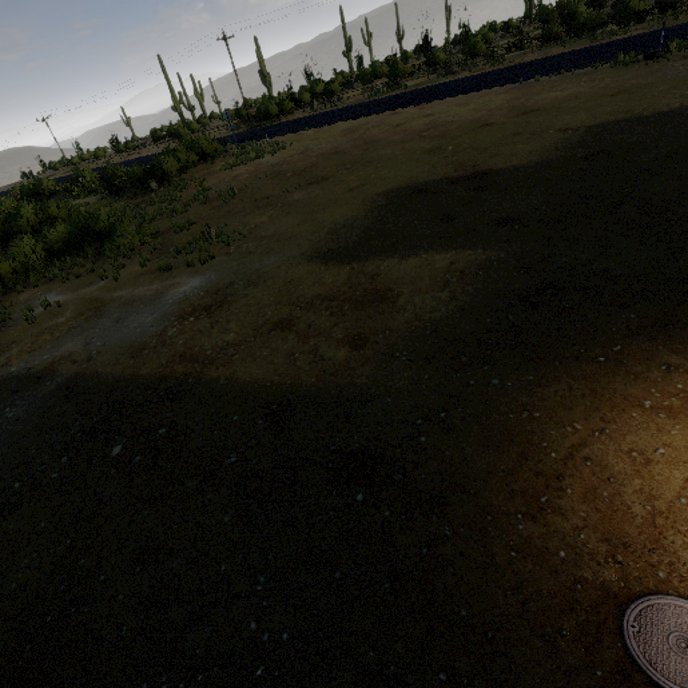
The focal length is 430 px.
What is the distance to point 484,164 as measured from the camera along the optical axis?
13.6 m

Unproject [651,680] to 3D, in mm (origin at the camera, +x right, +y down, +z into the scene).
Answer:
(1930, 2124, 2683)

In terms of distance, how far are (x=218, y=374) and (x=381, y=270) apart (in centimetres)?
400

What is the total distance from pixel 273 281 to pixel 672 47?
2023 centimetres

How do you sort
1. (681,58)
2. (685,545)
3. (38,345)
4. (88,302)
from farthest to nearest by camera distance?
(681,58) > (88,302) > (38,345) > (685,545)

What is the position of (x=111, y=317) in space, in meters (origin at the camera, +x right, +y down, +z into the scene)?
(-6.28, -0.71, 11.27)

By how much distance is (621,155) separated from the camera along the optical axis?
1114 centimetres

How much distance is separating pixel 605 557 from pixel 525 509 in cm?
68

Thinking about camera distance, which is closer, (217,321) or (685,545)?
(685,545)

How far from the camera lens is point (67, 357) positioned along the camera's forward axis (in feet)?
32.0

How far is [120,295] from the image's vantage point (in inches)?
496

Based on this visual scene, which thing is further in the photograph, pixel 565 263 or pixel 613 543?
pixel 565 263

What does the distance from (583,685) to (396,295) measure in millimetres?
6199

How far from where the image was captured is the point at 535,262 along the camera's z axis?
7763 millimetres

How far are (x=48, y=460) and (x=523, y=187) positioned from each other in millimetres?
11730

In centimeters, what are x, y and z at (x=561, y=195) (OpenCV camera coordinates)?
(485, -329, 1002)

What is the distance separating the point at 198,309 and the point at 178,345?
156 centimetres

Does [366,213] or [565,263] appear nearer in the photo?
[565,263]

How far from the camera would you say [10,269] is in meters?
16.6

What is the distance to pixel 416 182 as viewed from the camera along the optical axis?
14.0m

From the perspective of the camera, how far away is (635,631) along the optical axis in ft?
9.58

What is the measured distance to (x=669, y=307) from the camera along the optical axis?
19.1 feet

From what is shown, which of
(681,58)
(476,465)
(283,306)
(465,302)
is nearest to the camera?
(476,465)
